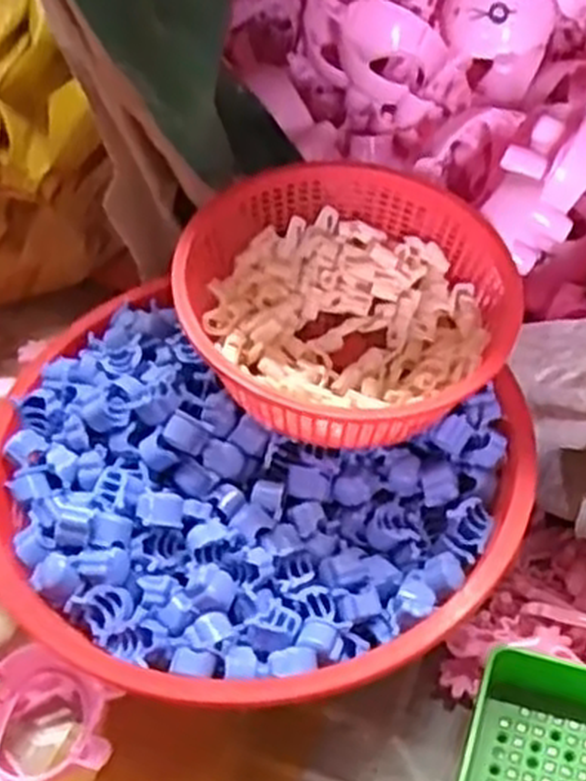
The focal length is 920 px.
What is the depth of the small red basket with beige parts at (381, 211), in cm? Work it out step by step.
Opposite edges: (172, 300), (522, 300)
Real size ≈ 14.9 cm
Apparent size = 522 − 172 = 350 px
Distance = focal length × real size ÷ apparent size = 920 × 14.9 ÷ 350 = 39.2 cm
